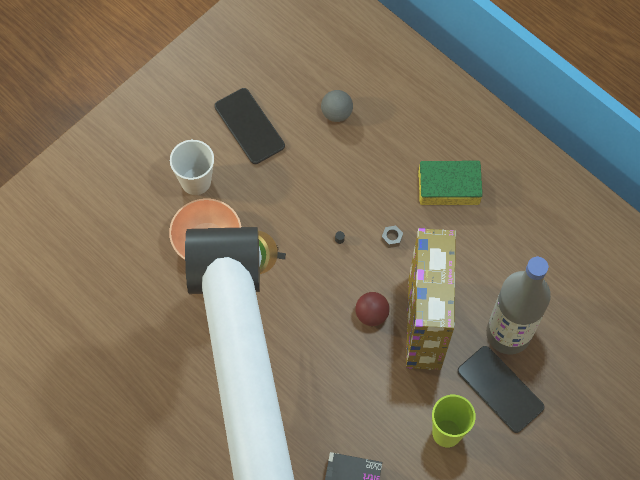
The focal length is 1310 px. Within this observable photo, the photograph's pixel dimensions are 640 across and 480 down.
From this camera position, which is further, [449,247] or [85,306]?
[85,306]

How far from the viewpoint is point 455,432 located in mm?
2112

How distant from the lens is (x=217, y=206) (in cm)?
223.4

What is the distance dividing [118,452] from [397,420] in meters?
0.452

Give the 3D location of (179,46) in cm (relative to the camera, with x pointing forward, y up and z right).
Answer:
(239.1, 35.3, -25.6)

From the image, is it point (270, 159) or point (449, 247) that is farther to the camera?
point (270, 159)

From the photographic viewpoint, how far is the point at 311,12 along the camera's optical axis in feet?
7.942

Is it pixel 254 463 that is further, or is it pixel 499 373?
pixel 499 373

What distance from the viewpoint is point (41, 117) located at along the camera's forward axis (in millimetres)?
3079

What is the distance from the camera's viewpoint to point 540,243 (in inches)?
88.40

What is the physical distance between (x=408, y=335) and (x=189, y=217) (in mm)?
429

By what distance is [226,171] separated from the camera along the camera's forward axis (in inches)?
90.31

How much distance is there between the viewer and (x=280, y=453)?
159.1 cm

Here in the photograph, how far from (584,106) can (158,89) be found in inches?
29.76

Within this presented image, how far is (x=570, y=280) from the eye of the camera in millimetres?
2219

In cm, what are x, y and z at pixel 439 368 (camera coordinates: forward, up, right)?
(214.9, -21.1, 19.6)

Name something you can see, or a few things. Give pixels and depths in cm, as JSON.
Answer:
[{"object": "phone", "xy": [500, 389], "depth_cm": 213.6}, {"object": "ball", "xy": [372, 309], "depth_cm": 213.8}]

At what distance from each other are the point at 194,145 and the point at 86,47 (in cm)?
103.3
